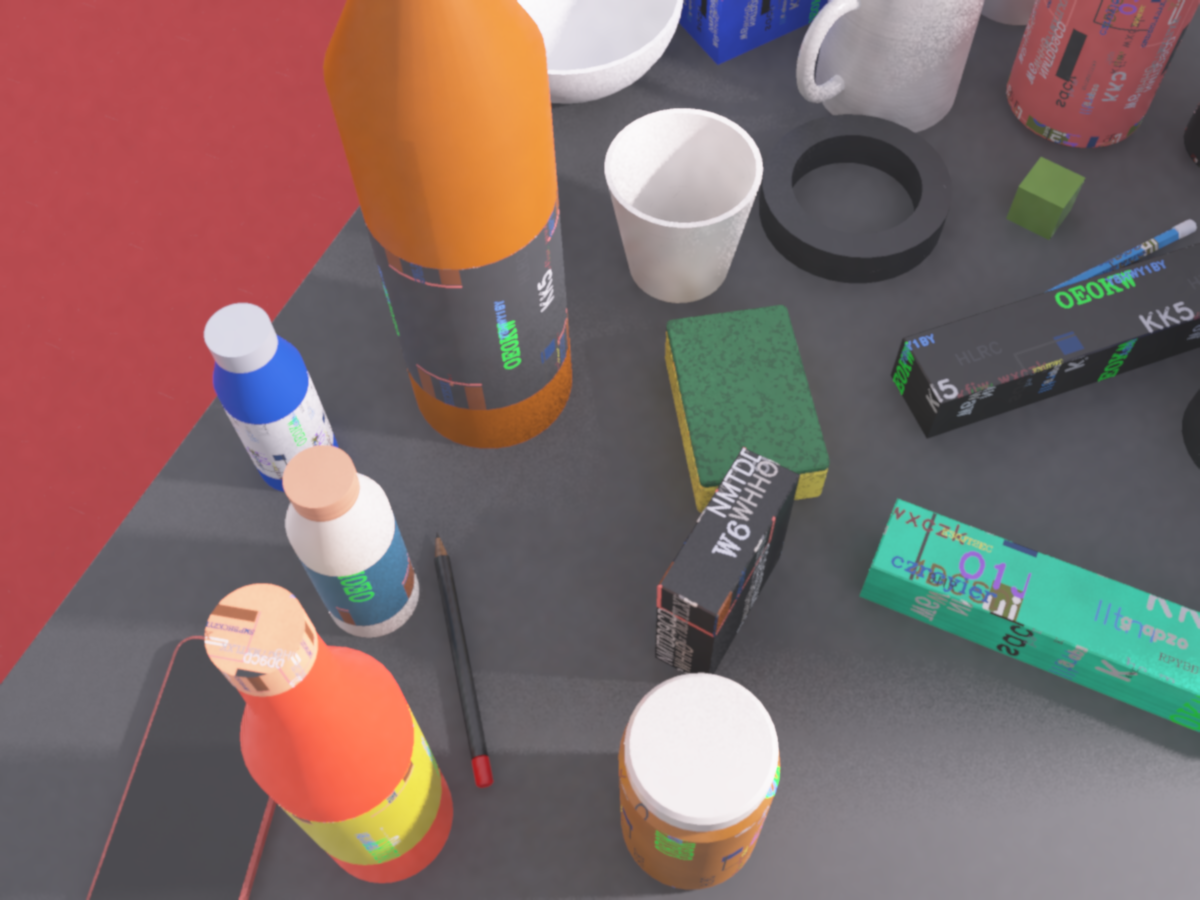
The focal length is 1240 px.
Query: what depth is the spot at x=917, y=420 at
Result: The spot at x=917, y=420 appears at a camera distance of 66.8 centimeters.
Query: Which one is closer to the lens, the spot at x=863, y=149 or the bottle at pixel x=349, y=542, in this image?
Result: Of the spot at x=863, y=149 and the bottle at pixel x=349, y=542, the camera is closer to the bottle at pixel x=349, y=542.
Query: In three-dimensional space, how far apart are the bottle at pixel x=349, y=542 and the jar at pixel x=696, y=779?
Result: The actual distance between the bottle at pixel x=349, y=542 and the jar at pixel x=696, y=779 is close to 18.3 centimeters.
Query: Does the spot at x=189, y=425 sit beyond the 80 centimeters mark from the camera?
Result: Yes
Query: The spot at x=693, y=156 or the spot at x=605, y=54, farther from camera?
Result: Seen from the camera, of the spot at x=693, y=156 and the spot at x=605, y=54 the further one is the spot at x=605, y=54.
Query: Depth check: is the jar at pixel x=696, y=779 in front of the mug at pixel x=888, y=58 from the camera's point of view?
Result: Yes
